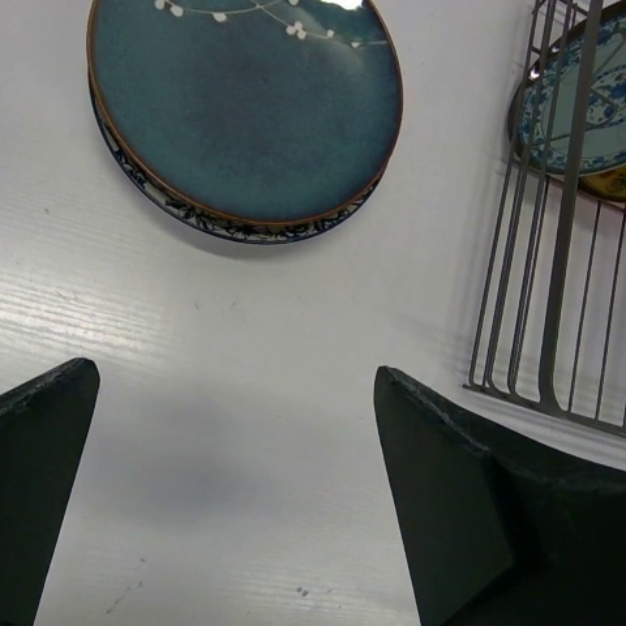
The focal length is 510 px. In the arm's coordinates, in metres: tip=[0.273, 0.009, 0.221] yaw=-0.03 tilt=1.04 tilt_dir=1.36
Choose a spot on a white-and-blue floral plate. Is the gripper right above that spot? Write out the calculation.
White-and-blue floral plate: at (599, 98)
Where the gripper would land: (154, 381)
Offset right in the image: about 0.330 m
Offset up in the image: about 0.223 m
Image right, in the arm's axes = (cos(yaw), sin(yaw)) = (cos(-0.03), sin(-0.03)) = (1.000, -0.030)
Image up, in the arm's axes = (-sin(yaw), cos(yaw)) = (0.030, 1.000)
Move = offset right * image right + offset up * image up = 0.330 * (1.000, -0.030) + 0.223 * (0.030, 1.000) = (0.337, 0.213) m
New position = tip + move = (0.273, 0.009) + (0.337, 0.213) = (0.610, 0.222) m
Length of the move = sqrt(0.337^2 + 0.213^2) = 0.399 m
Lined up (within 0.02 m)? 0.399 >= 0.02, so no
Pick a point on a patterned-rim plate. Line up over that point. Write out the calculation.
Patterned-rim plate: at (227, 228)
Where the gripper would land: (154, 381)
Offset right in the image: about 0.038 m
Offset up in the image: about 0.095 m
Image right, in the arm's axes = (cos(yaw), sin(yaw)) = (cos(-0.03), sin(-0.03)) = (1.000, -0.030)
Image up, in the arm's axes = (-sin(yaw), cos(yaw)) = (0.030, 1.000)
Move = offset right * image right + offset up * image up = 0.038 * (1.000, -0.030) + 0.095 * (0.030, 1.000) = (0.041, 0.094) m
New position = tip + move = (0.273, 0.009) + (0.041, 0.094) = (0.314, 0.103) m
Length of the move = sqrt(0.041^2 + 0.094^2) = 0.103 m
Lined up before moving (within 0.02 m)? 0.103 >= 0.02, so no
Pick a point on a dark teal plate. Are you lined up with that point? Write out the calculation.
Dark teal plate: at (243, 104)
Where the gripper would land: (154, 381)
Offset right in the image: about 0.049 m
Offset up in the image: about 0.186 m
Image right, in the arm's axes = (cos(yaw), sin(yaw)) = (cos(-0.03), sin(-0.03)) = (1.000, -0.030)
Image up, in the arm's axes = (-sin(yaw), cos(yaw)) = (0.030, 1.000)
Move = offset right * image right + offset up * image up = 0.049 * (1.000, -0.030) + 0.186 * (0.030, 1.000) = (0.055, 0.185) m
New position = tip + move = (0.273, 0.009) + (0.055, 0.185) = (0.328, 0.194) m
Length of the move = sqrt(0.055^2 + 0.185^2) = 0.193 m
Lined up (within 0.02 m)? 0.193 >= 0.02, so no
